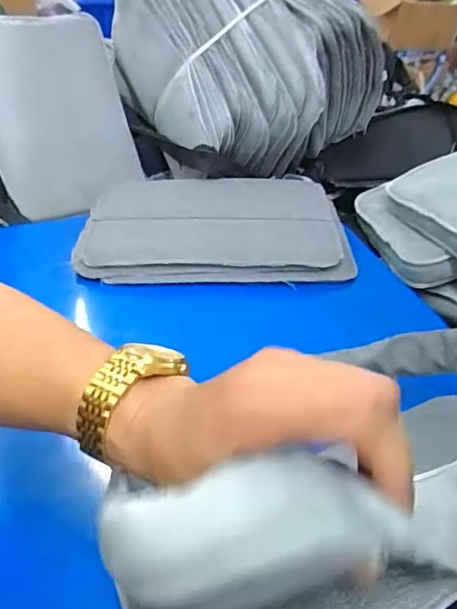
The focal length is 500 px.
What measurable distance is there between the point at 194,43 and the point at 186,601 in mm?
890

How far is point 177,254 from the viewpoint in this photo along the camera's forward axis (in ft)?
2.20

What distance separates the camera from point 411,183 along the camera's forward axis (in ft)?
2.40

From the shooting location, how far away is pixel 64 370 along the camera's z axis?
26.9 centimetres

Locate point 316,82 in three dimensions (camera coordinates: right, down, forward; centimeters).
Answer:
(13.7, -34.2, 78.0)

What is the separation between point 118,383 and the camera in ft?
0.84

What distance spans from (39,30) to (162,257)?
1.809 ft

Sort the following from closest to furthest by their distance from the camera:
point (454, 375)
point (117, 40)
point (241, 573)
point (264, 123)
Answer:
1. point (241, 573)
2. point (454, 375)
3. point (264, 123)
4. point (117, 40)

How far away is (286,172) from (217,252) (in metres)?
0.31

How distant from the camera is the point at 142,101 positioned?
0.97 metres

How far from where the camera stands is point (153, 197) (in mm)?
803

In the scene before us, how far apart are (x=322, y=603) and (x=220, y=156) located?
0.75 metres

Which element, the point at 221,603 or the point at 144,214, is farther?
the point at 144,214

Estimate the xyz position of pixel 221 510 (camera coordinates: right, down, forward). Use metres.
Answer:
(-0.002, 0.072, 0.172)

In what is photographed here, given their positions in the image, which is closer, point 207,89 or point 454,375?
point 454,375

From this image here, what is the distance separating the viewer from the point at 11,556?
409 mm

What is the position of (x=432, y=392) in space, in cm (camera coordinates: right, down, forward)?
(19.8, 8.6, 47.4)

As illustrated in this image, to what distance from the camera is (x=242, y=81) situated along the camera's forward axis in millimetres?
838

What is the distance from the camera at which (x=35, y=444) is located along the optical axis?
0.46 meters

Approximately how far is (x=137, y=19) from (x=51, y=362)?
795 millimetres

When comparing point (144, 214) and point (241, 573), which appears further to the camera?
point (144, 214)

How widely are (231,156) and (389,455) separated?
75.6cm

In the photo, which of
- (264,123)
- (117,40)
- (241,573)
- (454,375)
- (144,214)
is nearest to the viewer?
(241,573)
